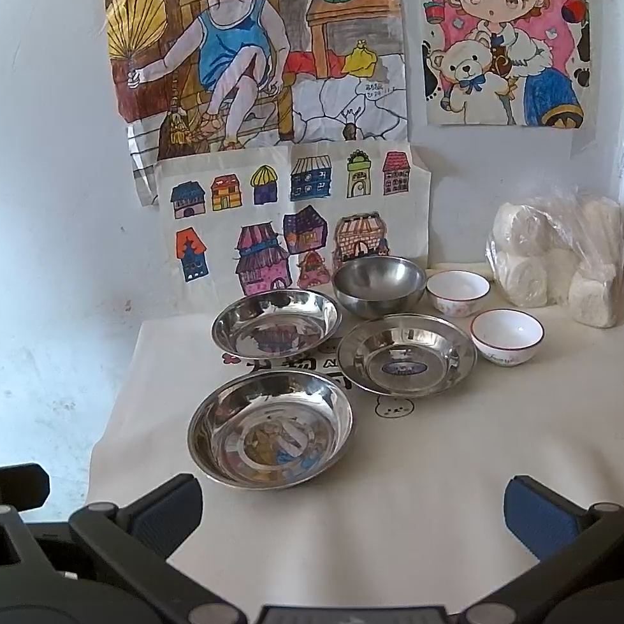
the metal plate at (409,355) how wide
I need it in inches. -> 6 inches
